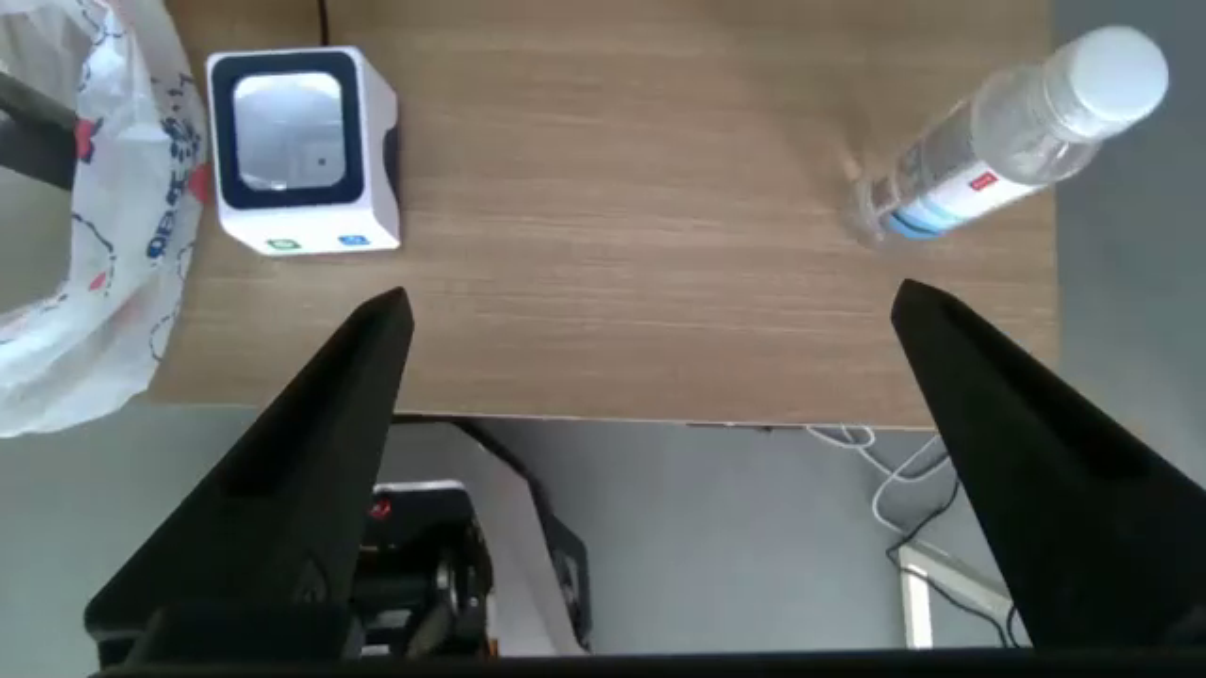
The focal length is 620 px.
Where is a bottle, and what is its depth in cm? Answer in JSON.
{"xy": [1007, 138], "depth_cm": 26.3}
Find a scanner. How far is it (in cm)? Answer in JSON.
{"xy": [300, 153], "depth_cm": 36.1}
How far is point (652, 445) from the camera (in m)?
1.179
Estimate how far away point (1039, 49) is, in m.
0.439
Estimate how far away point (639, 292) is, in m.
0.415
